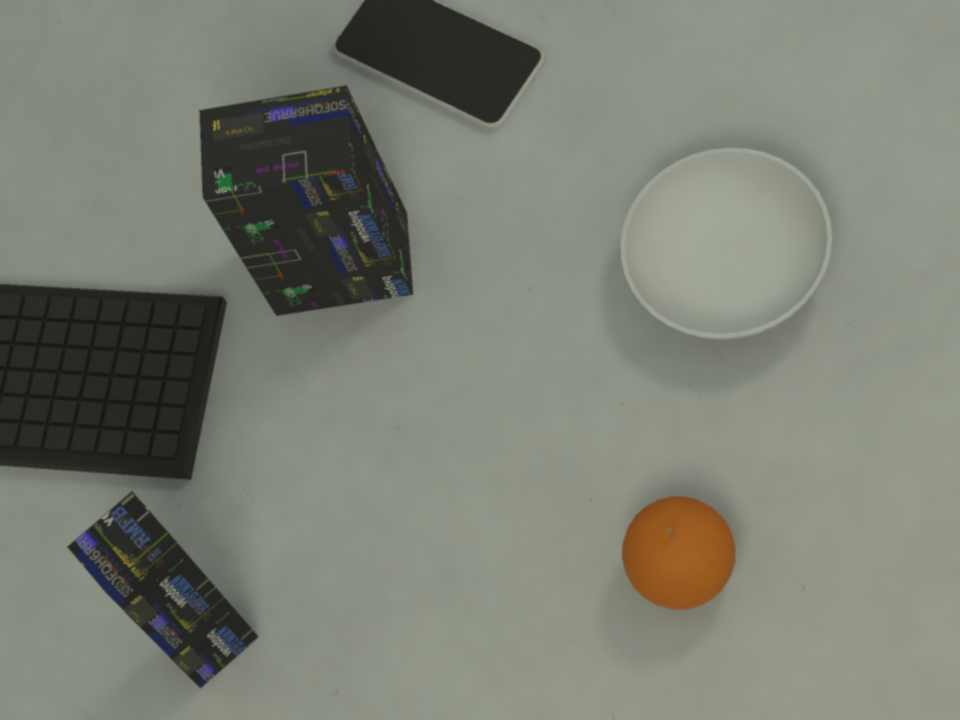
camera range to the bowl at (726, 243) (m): 1.72
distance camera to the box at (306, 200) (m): 1.62
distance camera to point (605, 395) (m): 1.70
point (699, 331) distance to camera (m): 1.66
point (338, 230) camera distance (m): 1.66
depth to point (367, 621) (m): 1.67
